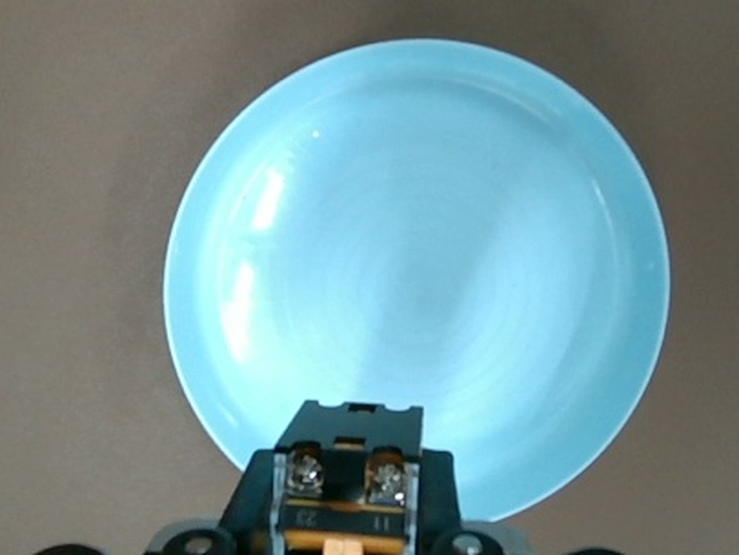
The light blue plate at <415, 257> has a depth from the camera of 26.7 cm.
Pixel <514, 148> sits 25.8 cm from the camera.
Given the orange switch at <348, 503> and pixel <603, 357>, the farther one from the lens is pixel <603, 357>.
In the comparison between pixel <146, 461> and pixel <224, 523>, the closer to the camera is pixel <224, 523>.
